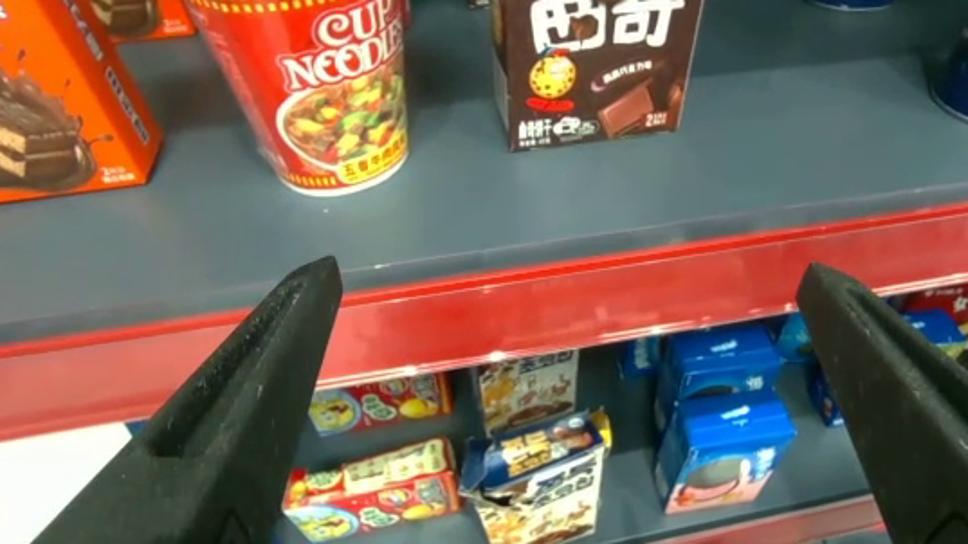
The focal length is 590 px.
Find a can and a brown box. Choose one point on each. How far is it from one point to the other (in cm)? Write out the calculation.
Can: pixel (303, 36), depth ≈ 20.5 cm
Brown box: pixel (592, 36), depth ≈ 26.1 cm
Offset across the image ≈ 11.1 cm
Depth offset = 26.1 − 20.5 = 5.6 cm
Distance = √(offset across the image² + depth offset²) = √(11.1² + 5.6²) = 12.4 cm
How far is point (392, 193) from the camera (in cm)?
27.2
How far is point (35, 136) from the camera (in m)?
0.248
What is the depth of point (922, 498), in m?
0.086
